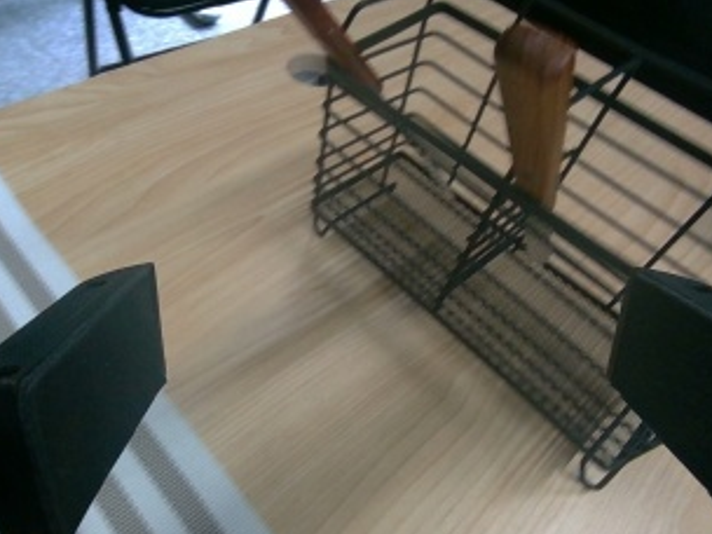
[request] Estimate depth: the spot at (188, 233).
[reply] 306 mm
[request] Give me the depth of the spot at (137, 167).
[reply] 332 mm
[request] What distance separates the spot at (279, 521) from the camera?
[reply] 218 mm
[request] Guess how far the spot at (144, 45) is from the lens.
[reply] 1385 mm
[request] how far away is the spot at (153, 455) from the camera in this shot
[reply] 225 mm
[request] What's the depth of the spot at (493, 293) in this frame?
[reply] 310 mm
